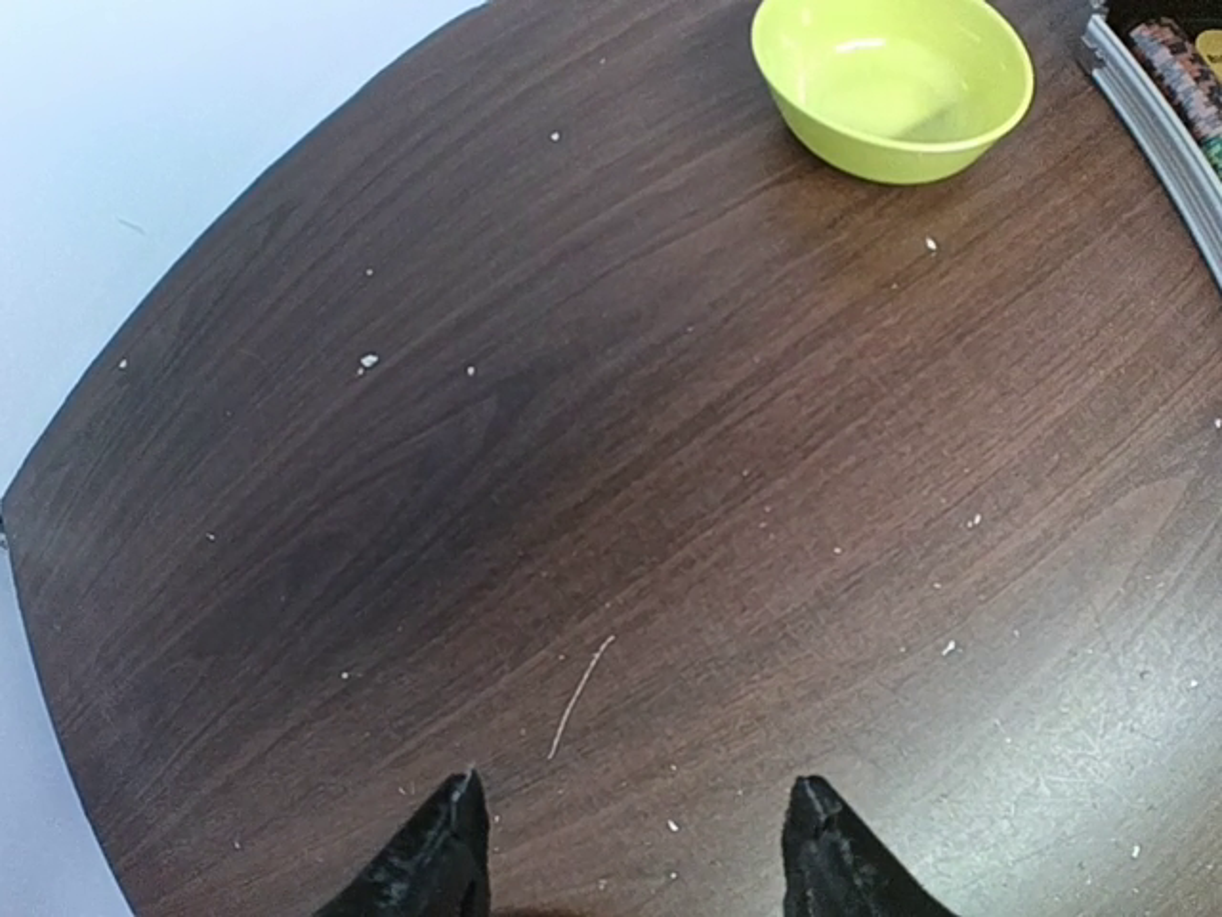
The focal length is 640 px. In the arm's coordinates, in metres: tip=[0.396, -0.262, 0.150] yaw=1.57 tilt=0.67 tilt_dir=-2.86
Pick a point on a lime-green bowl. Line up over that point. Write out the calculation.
Lime-green bowl: pixel (898, 90)
Spot straight below the gripper: (712, 702)
Offset right in the picture ~ 0.096 m
Offset up in the picture ~ 0.254 m
Picture right, in the arm's axes = (cos(yaw), sin(yaw)) = (cos(1.57), sin(1.57)) = (0.001, 1.000)
Picture up, in the arm's axes = (-sin(yaw), cos(yaw)) = (-1.000, 0.001)
Move = offset right * picture right + offset up * picture up = 0.096 * (0.001, 1.000) + 0.254 * (-1.000, 0.001) = (-0.254, 0.096) m
Goal = tip + move = (0.396, -0.262) + (-0.254, 0.096) = (0.142, -0.166) m
Distance to move = sqrt((-0.254)**2 + 0.096**2) = 0.272 m
Lined up already (within 0.02 m)? 0.272 >= 0.02, so no
